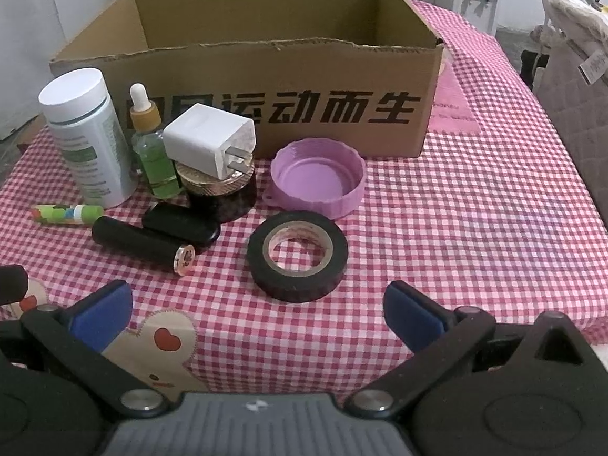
Q: Coming at the tape from the side opposite the white charger block at (197, 140): is that the right or left in the camera image?
A: right
Q: Would a gripper entering from the left border of the photo reach the white charger block at (197, 140) sooner than one entering from the right border?
A: yes
Q: From the camera's view, which of right or left makes the statement 'the white bottle at (77, 107) lies to the ___ of the tape' true?
A: left
Q: If y increases upward from the bottom of the image, is the y of the white charger block at (197, 140) minus the y of the tape positive or negative?
A: positive
Q: Does the white bottle at (77, 107) fall inside the left half of the frame?
A: yes
Q: If the photo were read like a map with north at the top, which of the tape or the white charger block at (197, 140) would be further north?
A: the white charger block
